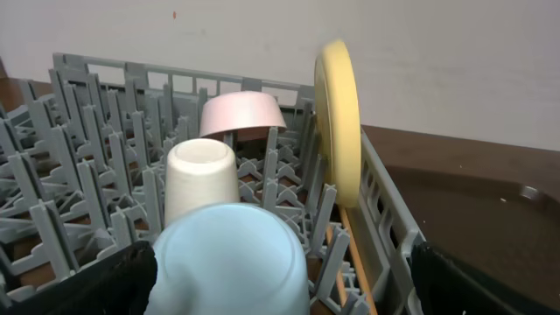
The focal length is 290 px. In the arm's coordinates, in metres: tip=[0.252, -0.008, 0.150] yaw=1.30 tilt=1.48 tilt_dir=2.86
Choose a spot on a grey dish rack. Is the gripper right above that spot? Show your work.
Grey dish rack: pixel (90, 136)
Where the gripper would land: below the picture
Gap right in the picture ≈ -0.216 m
Gap up in the picture ≈ 0.235 m
Picture right, in the arm's axes = (cos(yaw), sin(yaw)) = (cos(1.30), sin(1.30)) = (0.267, 0.964)
Picture up, in the arm's axes = (-sin(yaw), cos(yaw)) = (-0.964, 0.267)
Move = gap right × picture right + gap up × picture up = -0.216 × (0.267, 0.964) + 0.235 × (-0.964, 0.267) = (-0.284, -0.145) m
Target = tip + move = (0.252, -0.008) + (-0.284, -0.145) = (-0.032, -0.153) m
Distance to move = √((-0.284)² + (-0.145)²) = 0.319 m
Lined up (within 0.02 m)? 0.319 ≥ 0.02, so no
